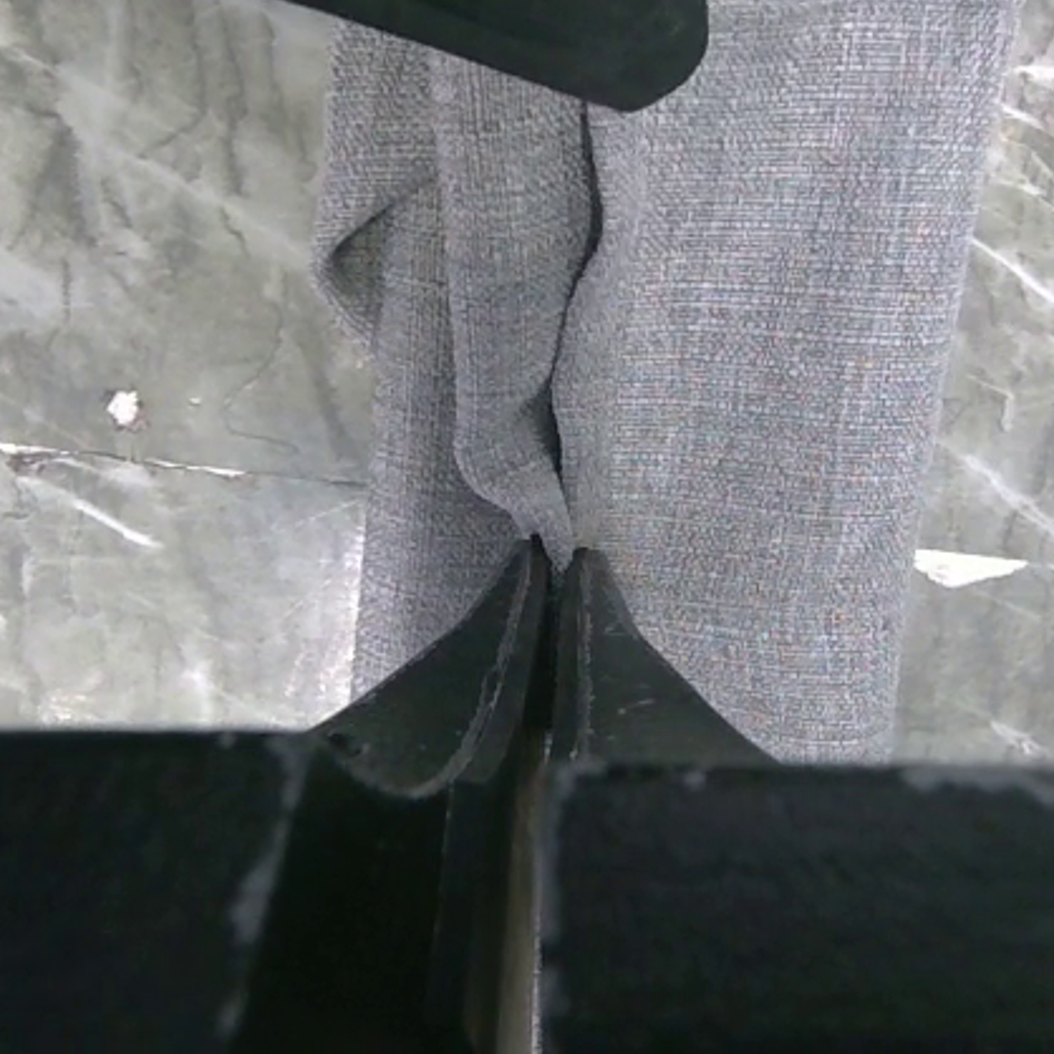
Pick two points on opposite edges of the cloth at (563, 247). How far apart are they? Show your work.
Physical size ~ 9.1 cm
Endpoints: (321, 208), (953, 310)
Size in pixels = sqrt((953 - 321)**2 + (310 - 208)**2) = 640 px
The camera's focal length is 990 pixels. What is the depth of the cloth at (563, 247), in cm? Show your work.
Depth = focal length * physical size / size in pixels = 990 * 9.1 / 640 = 14.1 cm
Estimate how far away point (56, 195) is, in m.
0.148
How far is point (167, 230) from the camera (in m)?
0.150
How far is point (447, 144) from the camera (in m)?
0.132
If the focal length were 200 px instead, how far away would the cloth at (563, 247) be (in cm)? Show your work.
Depth = focal length * physical size / size in pixels = 200 * 9.1 / 640 = 2.8 cm
